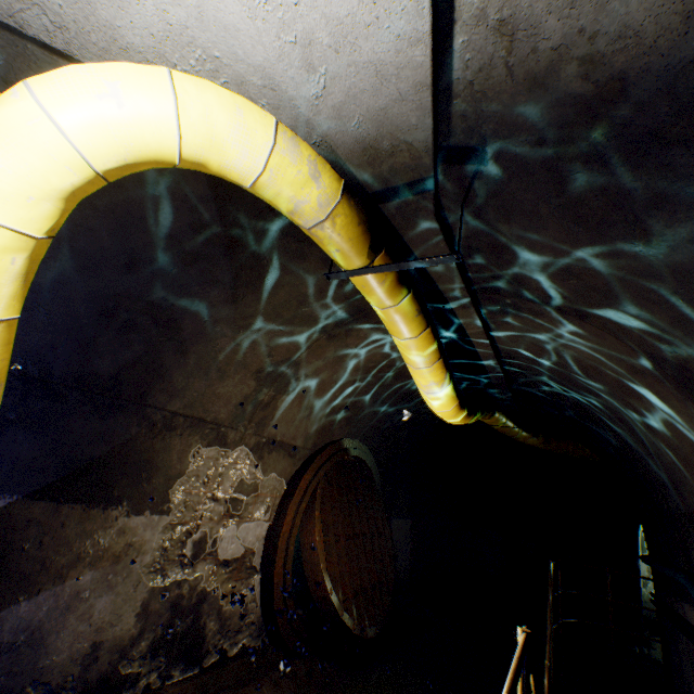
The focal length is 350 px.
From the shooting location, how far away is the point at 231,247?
2.98m

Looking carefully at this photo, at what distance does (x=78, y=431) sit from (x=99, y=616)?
1.60 metres

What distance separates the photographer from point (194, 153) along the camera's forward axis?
5.57 feet

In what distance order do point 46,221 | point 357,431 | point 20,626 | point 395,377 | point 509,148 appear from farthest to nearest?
1. point 357,431
2. point 395,377
3. point 20,626
4. point 509,148
5. point 46,221

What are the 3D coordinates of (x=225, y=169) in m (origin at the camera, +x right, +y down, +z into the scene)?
(-0.64, -0.93, 1.83)

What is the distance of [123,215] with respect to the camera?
8.59ft

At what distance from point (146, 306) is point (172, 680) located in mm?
3767

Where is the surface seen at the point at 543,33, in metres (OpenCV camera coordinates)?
(0.78, -1.25, 1.38)

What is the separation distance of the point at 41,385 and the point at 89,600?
6.05 feet

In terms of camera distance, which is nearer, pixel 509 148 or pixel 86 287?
pixel 509 148

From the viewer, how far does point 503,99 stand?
1670 mm

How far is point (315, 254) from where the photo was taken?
3.16m

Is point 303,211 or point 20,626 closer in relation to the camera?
point 303,211

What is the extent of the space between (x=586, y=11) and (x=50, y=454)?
4215mm

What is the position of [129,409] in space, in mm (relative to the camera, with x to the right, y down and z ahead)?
(-1995, 572, 3184)

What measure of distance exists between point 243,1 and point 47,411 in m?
3.14

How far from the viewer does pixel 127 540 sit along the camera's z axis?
3168mm

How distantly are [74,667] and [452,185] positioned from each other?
4700 mm

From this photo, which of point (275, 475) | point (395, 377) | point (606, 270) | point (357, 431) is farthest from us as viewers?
point (357, 431)

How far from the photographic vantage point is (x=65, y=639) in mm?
2771

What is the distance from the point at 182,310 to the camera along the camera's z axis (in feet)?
10.5

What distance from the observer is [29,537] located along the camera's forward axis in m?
2.71

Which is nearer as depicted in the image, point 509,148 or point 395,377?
point 509,148
